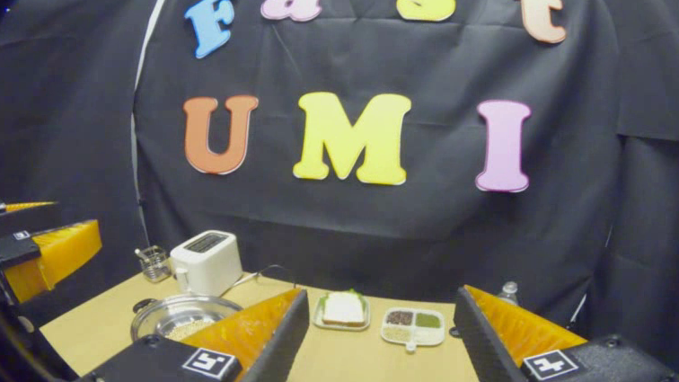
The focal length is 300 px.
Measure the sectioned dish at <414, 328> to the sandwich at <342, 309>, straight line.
Around 19.0 centimetres.
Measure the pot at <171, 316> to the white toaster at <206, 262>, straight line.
Around 20.9 centimetres.
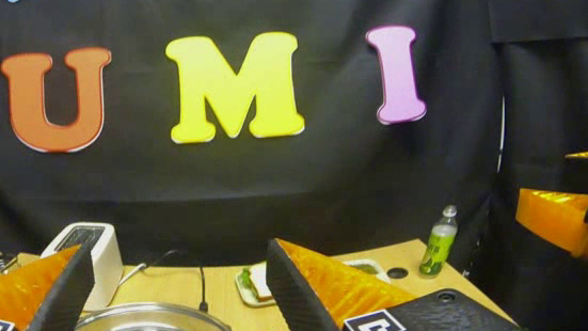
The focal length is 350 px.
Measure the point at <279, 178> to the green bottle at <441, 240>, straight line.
Around 42.8 centimetres.
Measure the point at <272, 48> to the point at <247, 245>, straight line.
Around 56.2 centimetres.
